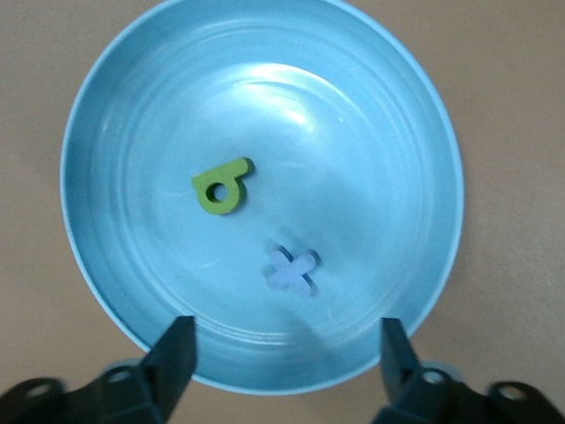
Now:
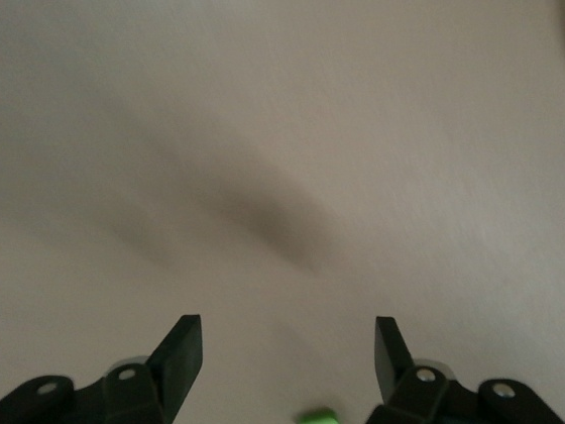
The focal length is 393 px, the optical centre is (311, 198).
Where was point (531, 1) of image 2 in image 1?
out of view
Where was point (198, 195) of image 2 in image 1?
out of view
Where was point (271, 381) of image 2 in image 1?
out of view
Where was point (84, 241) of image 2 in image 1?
out of view
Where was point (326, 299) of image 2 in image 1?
out of view
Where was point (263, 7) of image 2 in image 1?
out of view
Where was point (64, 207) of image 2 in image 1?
out of view
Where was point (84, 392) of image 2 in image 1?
on the gripper
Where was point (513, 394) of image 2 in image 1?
on the gripper
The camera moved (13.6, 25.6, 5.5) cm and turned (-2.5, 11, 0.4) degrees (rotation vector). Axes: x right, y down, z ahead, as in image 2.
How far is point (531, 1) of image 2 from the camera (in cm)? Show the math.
In image 1: out of view, so can't triangulate
Estimated depth: about 19.4 cm
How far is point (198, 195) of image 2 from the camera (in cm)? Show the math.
In image 1: out of view, so can't triangulate
Estimated depth: about 20.6 cm
